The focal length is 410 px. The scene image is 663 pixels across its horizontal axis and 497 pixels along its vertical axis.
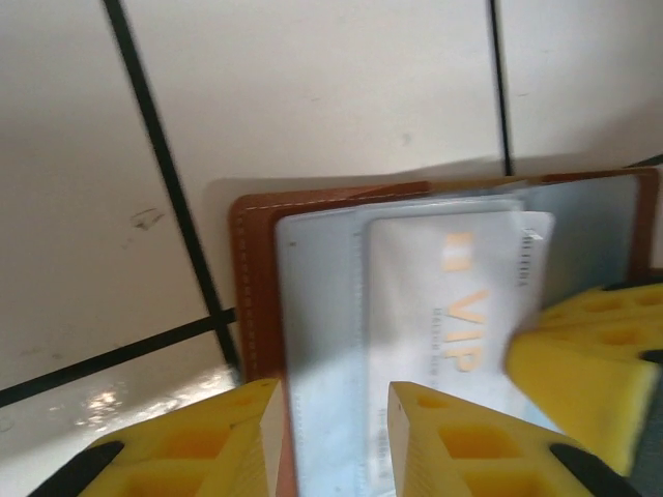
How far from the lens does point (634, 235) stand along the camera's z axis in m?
0.148

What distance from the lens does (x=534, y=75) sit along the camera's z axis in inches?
5.03

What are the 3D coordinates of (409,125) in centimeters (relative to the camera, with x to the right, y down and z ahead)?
(2.3, -3.5, 11.5)

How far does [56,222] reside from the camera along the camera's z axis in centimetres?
8.9

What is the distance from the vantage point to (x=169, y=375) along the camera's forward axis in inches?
4.12

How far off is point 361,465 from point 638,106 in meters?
0.158

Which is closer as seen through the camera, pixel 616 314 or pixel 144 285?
pixel 144 285

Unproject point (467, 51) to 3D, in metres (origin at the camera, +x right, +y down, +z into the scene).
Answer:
(0.040, -0.058, 0.117)

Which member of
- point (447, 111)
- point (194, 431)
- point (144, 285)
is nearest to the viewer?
point (194, 431)

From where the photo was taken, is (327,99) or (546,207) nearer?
(327,99)

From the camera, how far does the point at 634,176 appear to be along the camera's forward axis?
0.462ft

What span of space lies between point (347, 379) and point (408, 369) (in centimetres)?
1.9

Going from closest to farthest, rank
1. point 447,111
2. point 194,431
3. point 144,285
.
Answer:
point 194,431 → point 144,285 → point 447,111

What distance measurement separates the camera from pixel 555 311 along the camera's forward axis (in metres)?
0.134

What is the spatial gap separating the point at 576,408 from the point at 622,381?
1.6cm

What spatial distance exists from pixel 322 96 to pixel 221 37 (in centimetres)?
2.7

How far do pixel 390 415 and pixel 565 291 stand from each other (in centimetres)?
8.7

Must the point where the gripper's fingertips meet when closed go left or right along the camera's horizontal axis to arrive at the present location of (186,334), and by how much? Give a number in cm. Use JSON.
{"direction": "left", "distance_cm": 3.8}

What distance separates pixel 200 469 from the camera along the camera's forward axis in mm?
58

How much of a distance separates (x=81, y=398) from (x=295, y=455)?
0.057 meters

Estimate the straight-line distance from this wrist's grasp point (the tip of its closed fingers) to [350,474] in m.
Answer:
0.044

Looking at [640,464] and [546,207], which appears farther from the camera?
[546,207]

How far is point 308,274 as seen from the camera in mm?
104

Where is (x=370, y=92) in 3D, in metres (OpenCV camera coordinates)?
(0.011, -0.042, 0.109)

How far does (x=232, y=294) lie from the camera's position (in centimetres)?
10.6

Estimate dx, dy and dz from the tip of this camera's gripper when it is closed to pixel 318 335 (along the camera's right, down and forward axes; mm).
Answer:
(-4, -12, 15)

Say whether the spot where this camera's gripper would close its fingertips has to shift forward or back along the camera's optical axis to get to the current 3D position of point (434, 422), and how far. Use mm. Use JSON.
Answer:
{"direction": "back", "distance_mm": 24}
